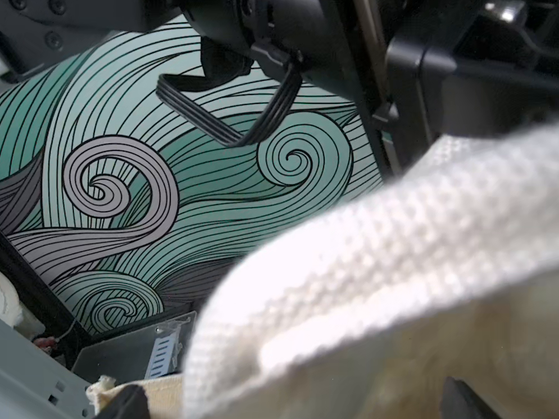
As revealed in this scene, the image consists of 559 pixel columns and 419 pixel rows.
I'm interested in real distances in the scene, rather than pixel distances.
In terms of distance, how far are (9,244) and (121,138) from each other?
10.47 inches

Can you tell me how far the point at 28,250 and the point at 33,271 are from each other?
1.64 inches

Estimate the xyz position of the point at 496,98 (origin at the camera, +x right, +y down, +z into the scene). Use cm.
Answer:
(4.5, -2.2, 7.6)

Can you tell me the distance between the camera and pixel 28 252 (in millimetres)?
635

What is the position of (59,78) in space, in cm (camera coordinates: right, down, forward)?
(-28.8, -16.2, 49.9)

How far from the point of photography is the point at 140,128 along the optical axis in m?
0.53

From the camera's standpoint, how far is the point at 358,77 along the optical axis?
0.316 ft

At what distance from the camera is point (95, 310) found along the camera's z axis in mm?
698

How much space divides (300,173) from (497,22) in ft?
1.66

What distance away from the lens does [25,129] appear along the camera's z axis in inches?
20.92

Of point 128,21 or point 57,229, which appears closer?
point 128,21

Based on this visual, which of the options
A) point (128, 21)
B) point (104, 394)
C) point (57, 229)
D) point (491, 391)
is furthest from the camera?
point (57, 229)

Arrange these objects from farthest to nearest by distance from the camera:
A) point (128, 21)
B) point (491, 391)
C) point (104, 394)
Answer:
point (104, 394)
point (491, 391)
point (128, 21)

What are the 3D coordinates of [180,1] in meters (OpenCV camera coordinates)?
(-0.039, -0.078, 0.147)

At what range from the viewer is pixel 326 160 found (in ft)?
1.87

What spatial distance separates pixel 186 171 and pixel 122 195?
0.11 meters

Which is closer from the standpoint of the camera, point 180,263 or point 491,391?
point 491,391

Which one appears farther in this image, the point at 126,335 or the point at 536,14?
the point at 126,335

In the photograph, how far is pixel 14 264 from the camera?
62.9 centimetres

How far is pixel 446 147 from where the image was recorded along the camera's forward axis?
92mm

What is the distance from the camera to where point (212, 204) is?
0.60 metres

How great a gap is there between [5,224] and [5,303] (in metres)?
0.11
